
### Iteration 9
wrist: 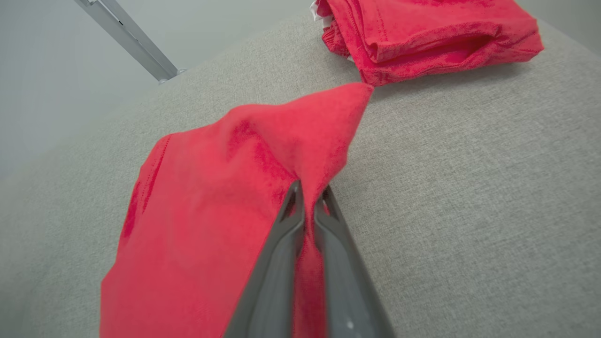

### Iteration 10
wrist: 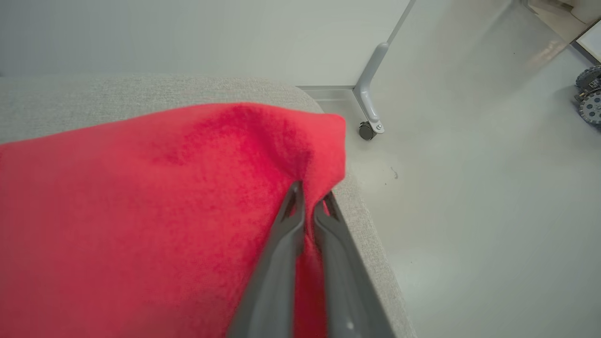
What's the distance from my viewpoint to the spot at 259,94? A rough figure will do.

Around 294 mm.

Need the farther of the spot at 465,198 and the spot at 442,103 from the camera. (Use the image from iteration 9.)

The spot at 442,103, it's more distant.

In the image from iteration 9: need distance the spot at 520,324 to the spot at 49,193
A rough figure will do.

Around 534 mm.

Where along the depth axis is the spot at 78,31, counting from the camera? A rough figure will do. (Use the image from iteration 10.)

Its depth is about 435 mm.

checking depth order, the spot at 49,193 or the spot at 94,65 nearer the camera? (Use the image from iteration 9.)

That would be the spot at 49,193.

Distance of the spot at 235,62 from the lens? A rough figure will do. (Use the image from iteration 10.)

It's about 611 mm away.

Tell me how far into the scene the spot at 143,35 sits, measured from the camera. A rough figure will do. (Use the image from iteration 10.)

It's about 483 mm away.

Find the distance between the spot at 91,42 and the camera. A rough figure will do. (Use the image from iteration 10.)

It's 460 mm away.

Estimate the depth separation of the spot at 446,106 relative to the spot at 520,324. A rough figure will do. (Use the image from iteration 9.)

The spot at 446,106 sits 67 mm further back.

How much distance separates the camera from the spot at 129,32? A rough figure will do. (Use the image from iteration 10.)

Approximately 469 mm.

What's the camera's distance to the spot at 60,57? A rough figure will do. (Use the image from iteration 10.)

I'd estimate 463 mm.

